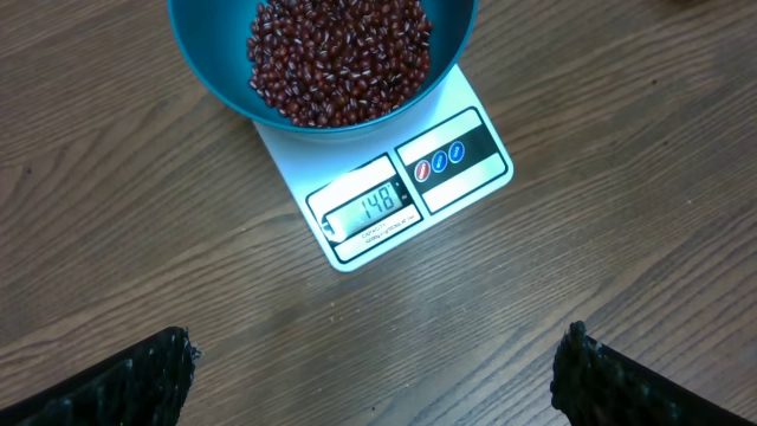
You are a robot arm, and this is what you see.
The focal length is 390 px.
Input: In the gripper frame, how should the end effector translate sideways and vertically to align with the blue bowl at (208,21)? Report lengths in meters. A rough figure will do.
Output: You'd move 0.10 m to the left and 0.08 m up.
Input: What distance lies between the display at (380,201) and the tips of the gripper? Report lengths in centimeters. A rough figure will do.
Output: Looks like 19 cm.
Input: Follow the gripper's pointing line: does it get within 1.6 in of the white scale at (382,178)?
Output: Yep.
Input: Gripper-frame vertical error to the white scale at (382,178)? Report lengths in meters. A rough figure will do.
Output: It's 0.03 m down.
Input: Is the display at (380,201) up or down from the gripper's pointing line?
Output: In the gripper frame, the vertical direction toward the display at (380,201) is down.
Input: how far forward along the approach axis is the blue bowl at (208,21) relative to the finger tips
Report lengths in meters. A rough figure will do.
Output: That'd be 0.19 m.
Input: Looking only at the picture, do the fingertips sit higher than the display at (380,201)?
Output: Nope.
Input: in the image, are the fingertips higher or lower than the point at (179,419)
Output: The fingertips are higher in the image.
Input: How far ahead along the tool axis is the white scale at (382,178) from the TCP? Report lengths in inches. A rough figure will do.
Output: That'd be 7 in.
